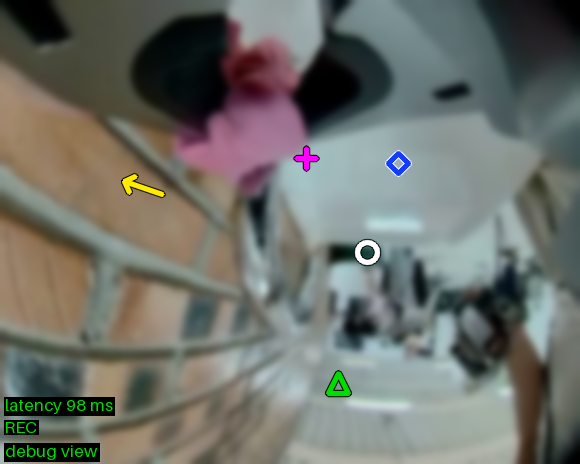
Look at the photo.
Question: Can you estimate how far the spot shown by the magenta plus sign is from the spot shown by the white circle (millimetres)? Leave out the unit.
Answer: 1564

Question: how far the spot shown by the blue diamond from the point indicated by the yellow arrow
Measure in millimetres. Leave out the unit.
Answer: 401

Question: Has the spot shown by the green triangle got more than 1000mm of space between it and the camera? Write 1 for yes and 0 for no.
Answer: 1

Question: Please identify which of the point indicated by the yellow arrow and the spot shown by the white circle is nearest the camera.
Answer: point indicated by the yellow arrow

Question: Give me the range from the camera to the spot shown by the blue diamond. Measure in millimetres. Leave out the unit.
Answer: 302

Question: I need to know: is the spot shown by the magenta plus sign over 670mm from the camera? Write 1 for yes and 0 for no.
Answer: 0

